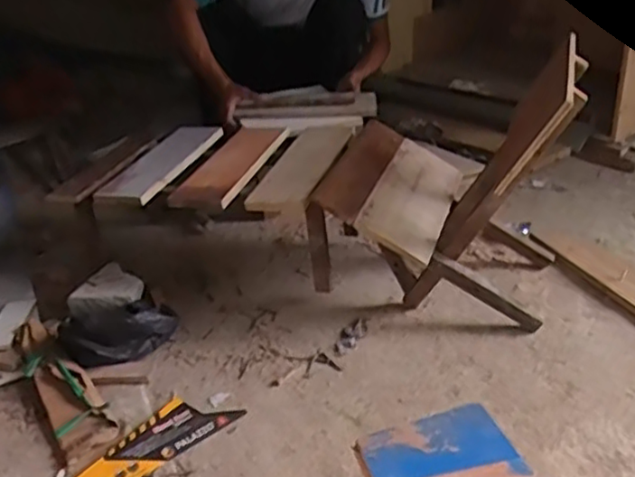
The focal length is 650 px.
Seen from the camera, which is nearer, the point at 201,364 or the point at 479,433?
the point at 479,433

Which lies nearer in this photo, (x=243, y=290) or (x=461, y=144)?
(x=243, y=290)

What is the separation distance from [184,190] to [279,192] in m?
0.205

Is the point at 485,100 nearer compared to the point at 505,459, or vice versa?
the point at 505,459

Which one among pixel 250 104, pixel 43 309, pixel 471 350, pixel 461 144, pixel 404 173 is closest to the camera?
pixel 471 350

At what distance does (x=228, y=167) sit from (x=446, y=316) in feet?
1.725

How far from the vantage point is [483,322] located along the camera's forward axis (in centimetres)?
121.1

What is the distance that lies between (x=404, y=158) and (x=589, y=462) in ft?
2.167

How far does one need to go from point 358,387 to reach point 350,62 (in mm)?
1109

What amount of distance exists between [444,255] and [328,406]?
0.341 metres

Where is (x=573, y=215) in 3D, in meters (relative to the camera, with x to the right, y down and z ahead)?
(0.592, -0.053, 1.505)

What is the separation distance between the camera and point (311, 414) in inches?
40.49

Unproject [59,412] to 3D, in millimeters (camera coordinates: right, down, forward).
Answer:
(-423, 285, 1067)

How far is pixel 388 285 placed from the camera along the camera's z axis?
1.356 metres

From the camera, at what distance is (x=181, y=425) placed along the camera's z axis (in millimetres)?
1022

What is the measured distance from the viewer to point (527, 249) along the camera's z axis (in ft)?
4.443

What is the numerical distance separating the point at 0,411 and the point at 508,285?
3.106 ft

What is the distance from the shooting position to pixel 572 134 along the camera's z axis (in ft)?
5.858

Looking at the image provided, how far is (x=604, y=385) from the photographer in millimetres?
1045

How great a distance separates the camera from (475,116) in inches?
82.56

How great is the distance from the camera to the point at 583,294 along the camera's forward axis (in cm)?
123.8

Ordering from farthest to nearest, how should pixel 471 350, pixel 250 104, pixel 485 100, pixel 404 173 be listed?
pixel 485 100 > pixel 250 104 > pixel 404 173 > pixel 471 350

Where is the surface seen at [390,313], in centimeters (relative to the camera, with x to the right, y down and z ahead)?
(13.9, 14.3, 123.4)
